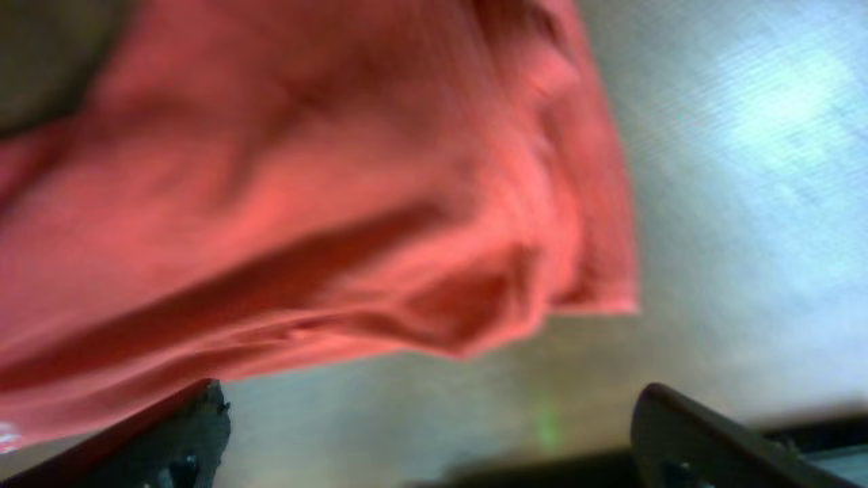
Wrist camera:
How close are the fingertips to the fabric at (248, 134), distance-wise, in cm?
11.1
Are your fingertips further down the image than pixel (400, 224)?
yes
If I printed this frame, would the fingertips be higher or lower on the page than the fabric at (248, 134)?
lower
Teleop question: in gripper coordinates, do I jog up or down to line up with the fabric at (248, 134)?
up
